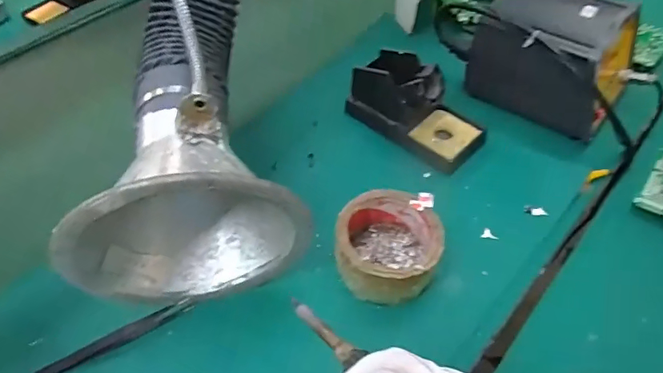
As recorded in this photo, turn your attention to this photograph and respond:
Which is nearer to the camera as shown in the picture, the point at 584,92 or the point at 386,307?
the point at 386,307

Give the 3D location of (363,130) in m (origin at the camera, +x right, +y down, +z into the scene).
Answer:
(0.037, -0.065, 0.544)

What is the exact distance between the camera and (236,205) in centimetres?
40.8

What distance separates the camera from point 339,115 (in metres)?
0.56

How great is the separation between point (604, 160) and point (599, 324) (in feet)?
0.55

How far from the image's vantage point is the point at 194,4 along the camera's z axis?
0.42m

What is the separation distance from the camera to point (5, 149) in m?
0.54

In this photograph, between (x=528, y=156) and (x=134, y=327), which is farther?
(x=528, y=156)

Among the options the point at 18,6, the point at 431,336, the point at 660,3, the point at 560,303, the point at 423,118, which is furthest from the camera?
the point at 18,6

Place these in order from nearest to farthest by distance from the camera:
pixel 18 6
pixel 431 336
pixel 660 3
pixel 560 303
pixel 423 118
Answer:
pixel 431 336 < pixel 560 303 < pixel 423 118 < pixel 660 3 < pixel 18 6

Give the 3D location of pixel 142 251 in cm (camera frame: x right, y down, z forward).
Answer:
(-15.0, 5.2, 37.4)

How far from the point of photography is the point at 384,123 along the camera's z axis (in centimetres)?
53.1

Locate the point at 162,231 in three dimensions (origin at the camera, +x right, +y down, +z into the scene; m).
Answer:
(-0.137, 0.037, 0.382)

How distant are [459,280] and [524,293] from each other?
0.06 meters

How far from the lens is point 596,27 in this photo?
472 millimetres

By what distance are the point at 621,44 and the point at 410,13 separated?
0.26 metres

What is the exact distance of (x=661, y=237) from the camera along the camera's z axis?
0.46 m

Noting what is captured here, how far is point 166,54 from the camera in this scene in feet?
1.36

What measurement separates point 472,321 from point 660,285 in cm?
19.3

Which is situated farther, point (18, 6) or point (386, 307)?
point (18, 6)

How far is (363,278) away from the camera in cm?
37.5

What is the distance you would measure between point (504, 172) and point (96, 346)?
41.3 centimetres

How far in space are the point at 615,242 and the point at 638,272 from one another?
0.04 meters
